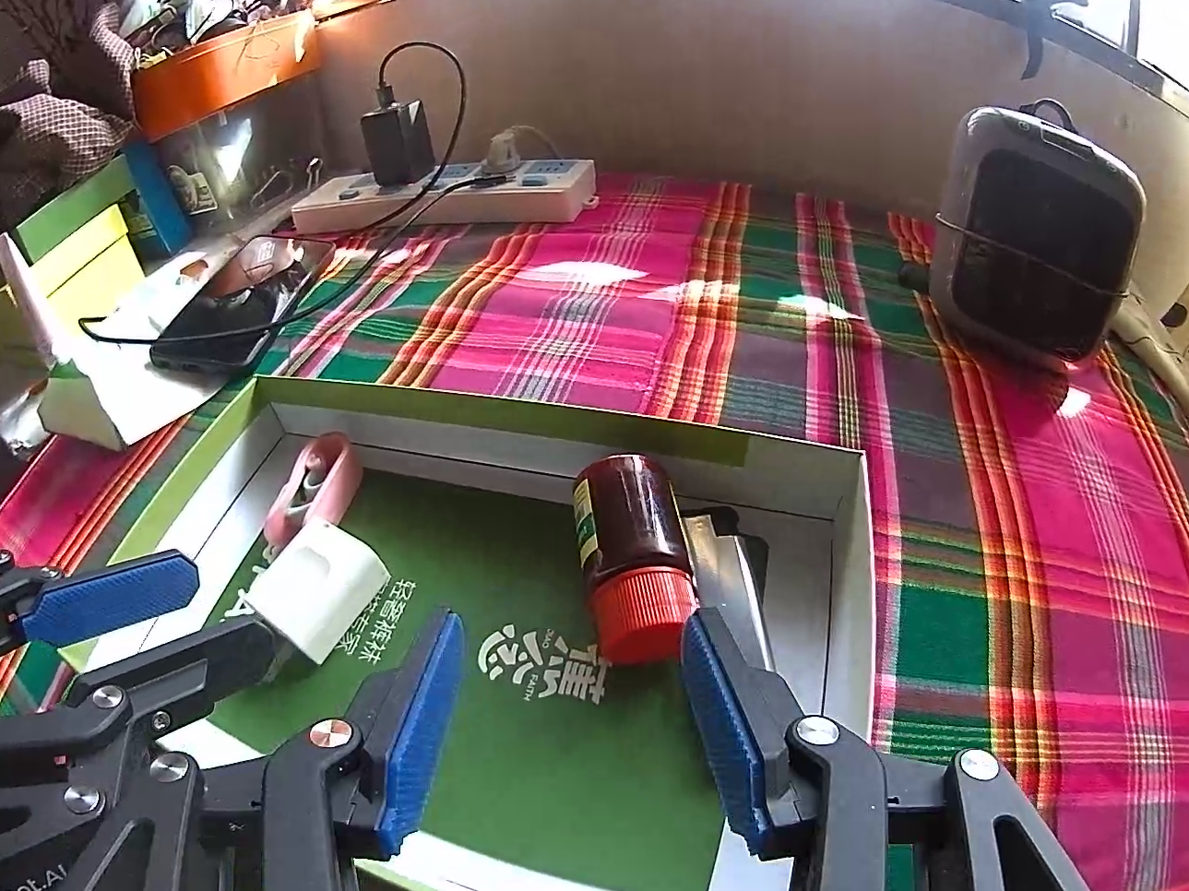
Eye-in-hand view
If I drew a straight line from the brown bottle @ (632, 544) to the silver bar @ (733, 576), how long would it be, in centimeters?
about 3.6 centimetres
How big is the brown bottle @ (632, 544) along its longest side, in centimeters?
about 6.1 centimetres
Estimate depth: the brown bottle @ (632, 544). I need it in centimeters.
about 15.1 centimetres
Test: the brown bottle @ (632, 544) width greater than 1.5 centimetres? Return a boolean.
true
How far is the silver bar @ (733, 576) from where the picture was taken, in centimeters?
about 16.3 centimetres
